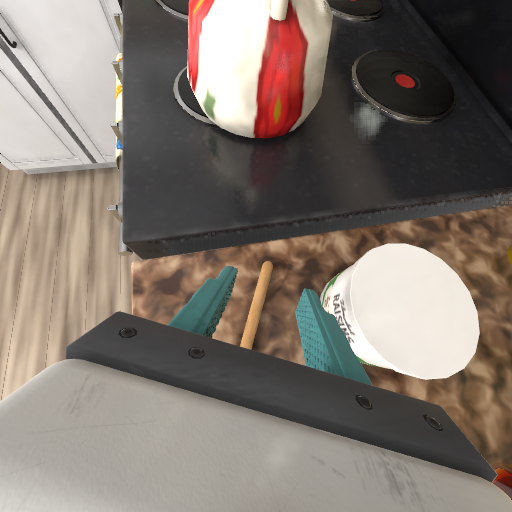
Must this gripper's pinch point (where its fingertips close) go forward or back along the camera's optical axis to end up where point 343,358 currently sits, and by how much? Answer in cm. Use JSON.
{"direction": "back", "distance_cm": 8.4}

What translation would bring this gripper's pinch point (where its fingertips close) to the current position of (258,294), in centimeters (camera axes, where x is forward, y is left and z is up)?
(5.4, 0.7, -1.2)

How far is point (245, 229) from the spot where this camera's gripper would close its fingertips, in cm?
11.1

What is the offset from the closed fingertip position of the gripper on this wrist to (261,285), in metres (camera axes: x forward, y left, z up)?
(0.058, 0.003, -0.003)

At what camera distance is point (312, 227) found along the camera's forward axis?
1.014 ft

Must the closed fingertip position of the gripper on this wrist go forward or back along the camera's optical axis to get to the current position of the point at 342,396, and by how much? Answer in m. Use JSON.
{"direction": "back", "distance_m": 0.120}

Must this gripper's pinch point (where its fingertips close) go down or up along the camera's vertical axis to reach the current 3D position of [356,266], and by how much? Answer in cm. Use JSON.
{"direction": "up", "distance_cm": 2.0}

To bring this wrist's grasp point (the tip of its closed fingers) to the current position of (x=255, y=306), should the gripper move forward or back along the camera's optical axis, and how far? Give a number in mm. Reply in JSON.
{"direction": "forward", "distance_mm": 49}

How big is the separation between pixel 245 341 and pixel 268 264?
86 mm

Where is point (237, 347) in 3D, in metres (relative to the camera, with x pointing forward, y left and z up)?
(0.071, 0.006, -0.030)

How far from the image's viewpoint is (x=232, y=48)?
0.722ft

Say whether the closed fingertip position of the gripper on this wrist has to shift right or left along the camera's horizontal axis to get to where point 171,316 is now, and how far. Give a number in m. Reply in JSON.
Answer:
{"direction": "left", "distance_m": 0.098}

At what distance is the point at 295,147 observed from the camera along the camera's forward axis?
31.8cm

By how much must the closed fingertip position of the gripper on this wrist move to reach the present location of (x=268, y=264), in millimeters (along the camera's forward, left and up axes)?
(68, -5, 19)

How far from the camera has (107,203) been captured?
1.249 metres

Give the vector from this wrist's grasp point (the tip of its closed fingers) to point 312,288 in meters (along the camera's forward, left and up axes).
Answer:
(0.074, -0.057, -0.009)

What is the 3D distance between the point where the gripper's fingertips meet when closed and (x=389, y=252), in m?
0.114

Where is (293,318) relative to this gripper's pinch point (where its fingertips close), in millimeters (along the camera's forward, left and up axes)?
(60, -32, -40)
